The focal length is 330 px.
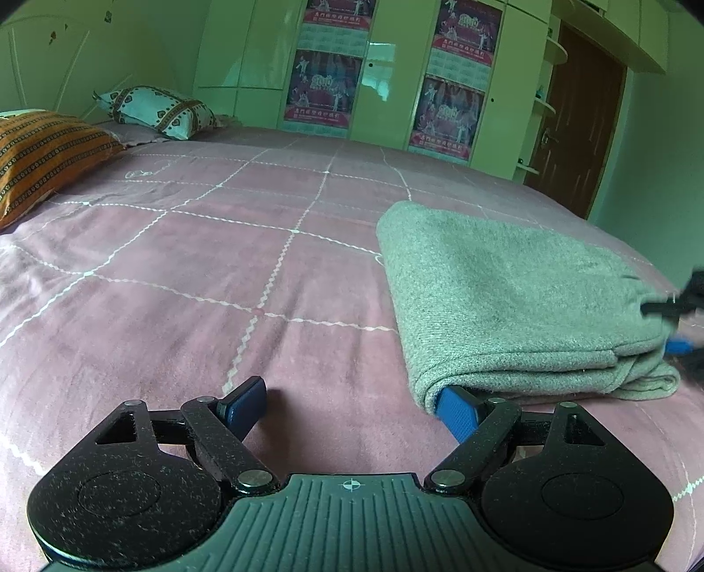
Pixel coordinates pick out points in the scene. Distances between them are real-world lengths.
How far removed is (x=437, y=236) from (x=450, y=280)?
0.064 m

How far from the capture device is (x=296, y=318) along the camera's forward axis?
0.212 metres

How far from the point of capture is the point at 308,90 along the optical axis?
5.183 feet

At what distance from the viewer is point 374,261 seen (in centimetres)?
31.6

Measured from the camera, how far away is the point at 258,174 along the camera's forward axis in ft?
1.651

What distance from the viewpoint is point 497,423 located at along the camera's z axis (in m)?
0.085

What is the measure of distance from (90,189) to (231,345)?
1.421 ft

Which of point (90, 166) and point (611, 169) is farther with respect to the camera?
point (611, 169)

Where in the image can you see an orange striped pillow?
(40, 154)

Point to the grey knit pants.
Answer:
(506,300)

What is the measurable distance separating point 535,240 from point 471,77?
6.162 ft

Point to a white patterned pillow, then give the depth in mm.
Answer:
(158, 110), 687 mm

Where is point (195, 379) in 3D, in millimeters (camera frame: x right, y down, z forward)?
(-76, 36, 146)

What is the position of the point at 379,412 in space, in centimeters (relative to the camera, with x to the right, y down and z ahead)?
(1.3, 5.0, 15.1)

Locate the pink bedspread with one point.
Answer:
[221, 263]

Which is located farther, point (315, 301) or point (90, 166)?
point (90, 166)

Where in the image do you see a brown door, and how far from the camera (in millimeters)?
[581, 132], 2021 millimeters

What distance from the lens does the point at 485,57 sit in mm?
1441

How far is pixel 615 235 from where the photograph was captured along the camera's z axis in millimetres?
2175

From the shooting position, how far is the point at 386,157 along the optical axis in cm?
95.9

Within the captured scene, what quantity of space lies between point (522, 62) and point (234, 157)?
1958 mm

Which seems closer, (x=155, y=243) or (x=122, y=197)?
(x=155, y=243)
